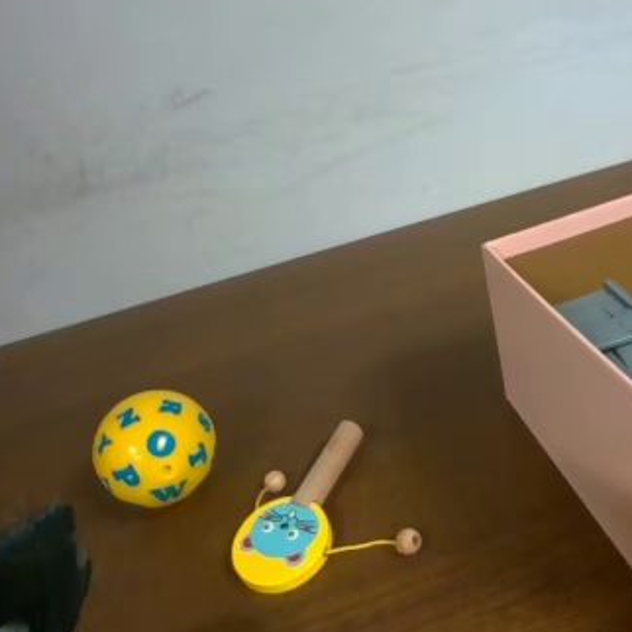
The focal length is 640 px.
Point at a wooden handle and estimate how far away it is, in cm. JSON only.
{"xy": [326, 470], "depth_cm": 34.2}
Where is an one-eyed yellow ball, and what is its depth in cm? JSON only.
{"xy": [158, 432], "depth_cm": 33.1}
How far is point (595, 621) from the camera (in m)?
0.252
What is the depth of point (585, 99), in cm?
61.4
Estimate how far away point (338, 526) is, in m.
0.323
